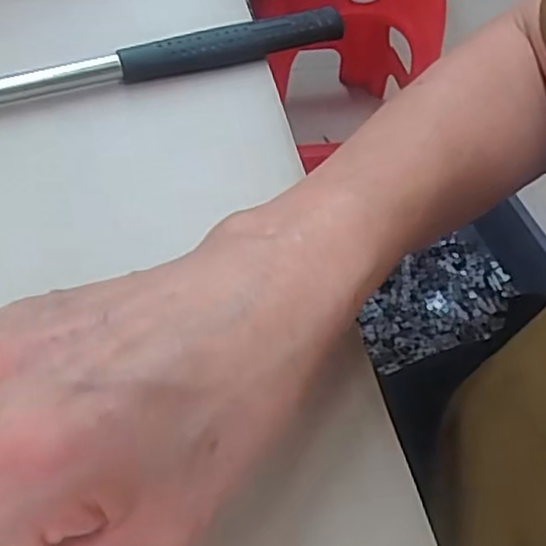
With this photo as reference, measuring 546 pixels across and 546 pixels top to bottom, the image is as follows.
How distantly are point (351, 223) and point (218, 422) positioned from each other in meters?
0.075

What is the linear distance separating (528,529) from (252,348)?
144 millimetres

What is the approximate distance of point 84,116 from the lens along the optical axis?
326 mm

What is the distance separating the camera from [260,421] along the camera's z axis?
171mm

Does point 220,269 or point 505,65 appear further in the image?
point 505,65

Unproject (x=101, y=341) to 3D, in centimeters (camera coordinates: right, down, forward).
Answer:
(-4.1, 1.6, 16.3)

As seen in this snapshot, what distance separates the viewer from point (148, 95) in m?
0.344

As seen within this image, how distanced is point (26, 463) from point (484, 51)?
10.30 inches

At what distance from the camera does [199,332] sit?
169 millimetres

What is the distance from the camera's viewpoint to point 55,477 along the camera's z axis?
0.141m

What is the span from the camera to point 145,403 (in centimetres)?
15.4

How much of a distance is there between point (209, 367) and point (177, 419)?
0.014m

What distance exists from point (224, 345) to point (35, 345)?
4.5cm

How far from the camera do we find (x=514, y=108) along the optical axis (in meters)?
0.282

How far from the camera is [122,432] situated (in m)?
0.150

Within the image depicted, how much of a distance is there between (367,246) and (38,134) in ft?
0.620

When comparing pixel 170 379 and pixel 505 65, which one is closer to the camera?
pixel 170 379

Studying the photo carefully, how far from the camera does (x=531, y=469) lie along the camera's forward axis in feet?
0.862

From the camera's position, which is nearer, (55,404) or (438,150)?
(55,404)

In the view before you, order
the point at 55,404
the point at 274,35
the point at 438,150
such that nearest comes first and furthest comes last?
the point at 55,404, the point at 438,150, the point at 274,35

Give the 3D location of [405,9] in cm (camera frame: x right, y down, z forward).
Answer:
(20.3, -40.4, 101.6)

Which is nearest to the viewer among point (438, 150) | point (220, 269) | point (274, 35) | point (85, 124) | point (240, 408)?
point (240, 408)

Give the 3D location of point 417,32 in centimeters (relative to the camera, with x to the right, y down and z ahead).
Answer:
(23.2, -38.6, 106.5)
